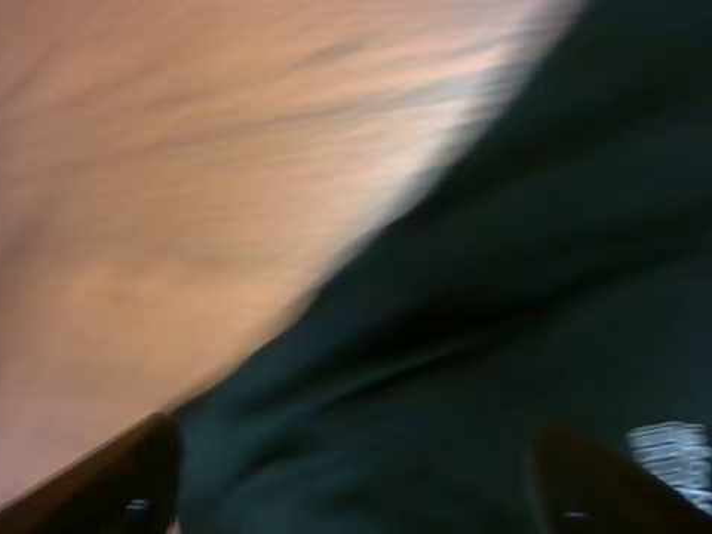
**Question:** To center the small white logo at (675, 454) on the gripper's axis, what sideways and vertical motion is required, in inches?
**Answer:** Move 5.9 inches to the right and 4.0 inches down.

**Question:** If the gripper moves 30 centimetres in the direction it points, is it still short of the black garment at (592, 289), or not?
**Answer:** no

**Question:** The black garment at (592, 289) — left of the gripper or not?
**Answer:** no

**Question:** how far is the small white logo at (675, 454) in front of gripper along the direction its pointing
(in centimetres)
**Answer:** Around 9.5 centimetres to go.

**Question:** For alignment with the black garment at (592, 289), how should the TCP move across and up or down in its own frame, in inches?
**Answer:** Aligning the claw with the black garment at (592, 289) in the gripper's frame takes 4.3 inches to the right and 1.3 inches down.

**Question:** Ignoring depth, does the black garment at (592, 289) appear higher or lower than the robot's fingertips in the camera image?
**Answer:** In the camera image, the black garment at (592, 289) appears higher than the robot's fingertips.

